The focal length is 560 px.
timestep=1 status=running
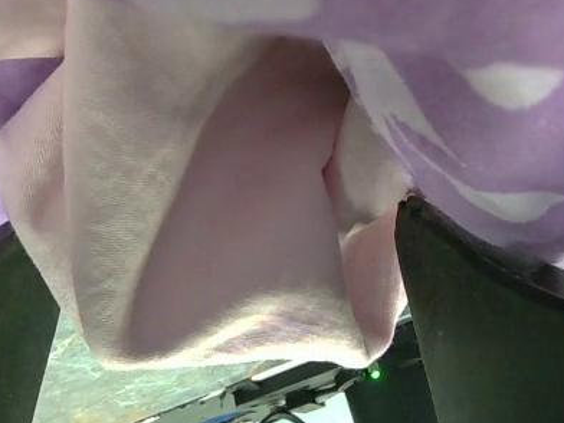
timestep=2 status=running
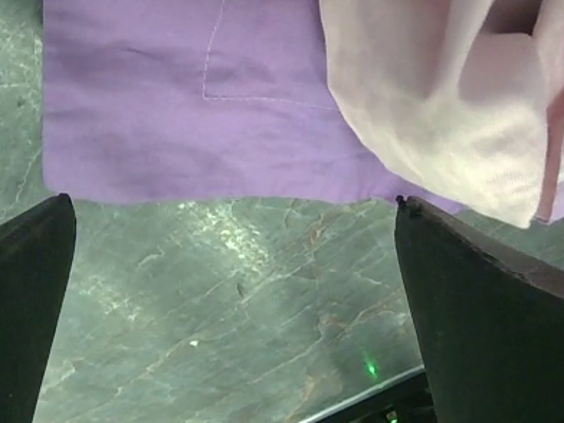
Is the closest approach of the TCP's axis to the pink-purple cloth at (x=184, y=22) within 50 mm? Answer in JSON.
{"value": true}
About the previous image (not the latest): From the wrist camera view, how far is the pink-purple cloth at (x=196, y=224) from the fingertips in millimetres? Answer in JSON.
{"value_mm": 50}
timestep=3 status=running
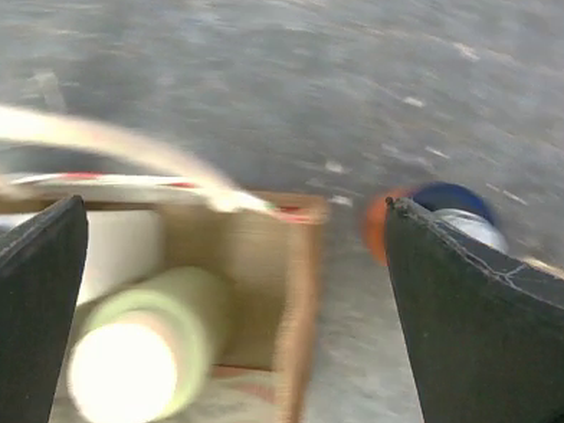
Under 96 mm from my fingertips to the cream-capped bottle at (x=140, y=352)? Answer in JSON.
{"value": false}
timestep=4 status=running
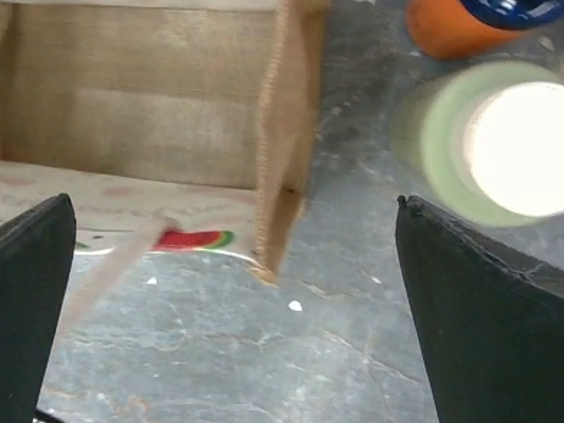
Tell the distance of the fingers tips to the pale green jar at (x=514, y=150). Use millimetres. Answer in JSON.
{"value_mm": 110}
